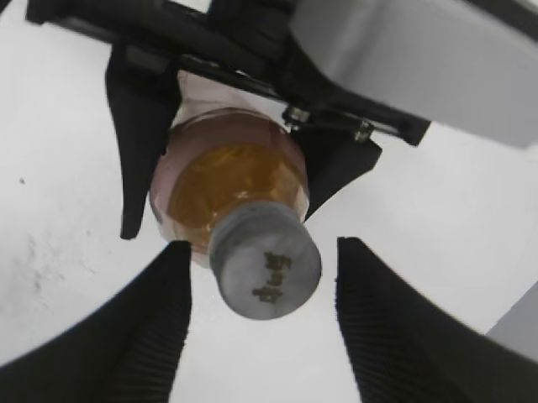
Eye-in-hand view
offset from gripper axis to the cap at <265, 269>: Left: 0 cm; up: 1 cm.
the cap at <265, 269> depth value: 11 cm.
